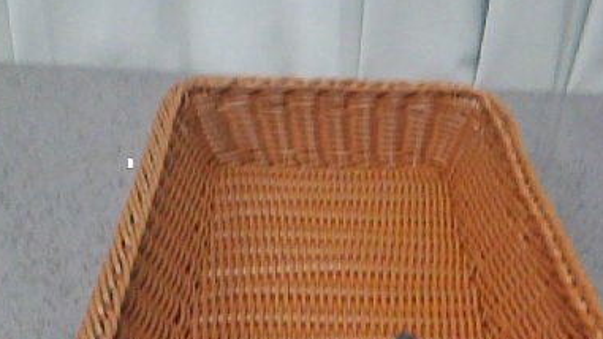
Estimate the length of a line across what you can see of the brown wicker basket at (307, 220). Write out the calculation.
Physical span ≈ 24.4 cm
Edge pixels: (100, 279), (572, 250)
Span in pixels = √((572 − 100)² + (279 − 250)²) = 473 px
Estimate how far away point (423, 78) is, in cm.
75.7
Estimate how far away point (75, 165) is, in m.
0.580
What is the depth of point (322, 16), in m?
0.711
